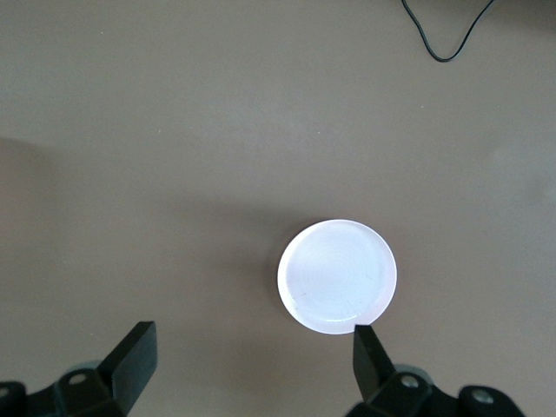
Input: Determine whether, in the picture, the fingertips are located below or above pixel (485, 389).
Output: above
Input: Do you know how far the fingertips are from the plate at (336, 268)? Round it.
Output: 38 centimetres
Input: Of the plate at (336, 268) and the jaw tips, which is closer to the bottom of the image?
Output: the jaw tips
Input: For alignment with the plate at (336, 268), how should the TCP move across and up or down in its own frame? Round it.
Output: right by 10 centimetres; down by 8 centimetres
